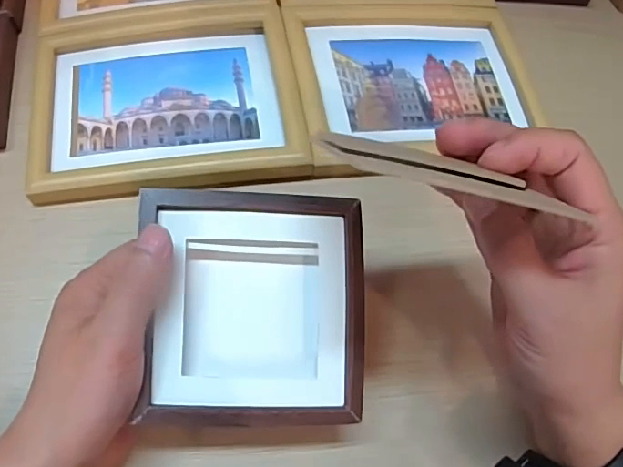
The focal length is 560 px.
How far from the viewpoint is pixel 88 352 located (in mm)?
241

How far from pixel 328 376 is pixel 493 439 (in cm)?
13.6

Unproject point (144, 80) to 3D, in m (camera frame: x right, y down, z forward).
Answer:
(-0.121, -0.117, 0.399)

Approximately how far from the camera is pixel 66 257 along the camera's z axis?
0.349 m

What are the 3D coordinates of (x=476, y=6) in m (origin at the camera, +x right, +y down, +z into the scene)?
(0.157, -0.198, 0.459)

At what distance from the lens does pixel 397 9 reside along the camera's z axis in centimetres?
44.3

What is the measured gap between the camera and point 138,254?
0.845 ft

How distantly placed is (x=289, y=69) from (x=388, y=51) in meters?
0.087

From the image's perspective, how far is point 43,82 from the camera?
380 mm

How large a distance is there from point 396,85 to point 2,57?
31.3cm

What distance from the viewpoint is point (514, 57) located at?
1.424ft

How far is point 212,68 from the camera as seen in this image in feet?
1.344

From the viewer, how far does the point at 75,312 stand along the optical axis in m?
0.252

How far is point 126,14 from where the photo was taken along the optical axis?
1.350 feet

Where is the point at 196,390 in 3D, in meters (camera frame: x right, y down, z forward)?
(-0.056, 0.079, 0.270)
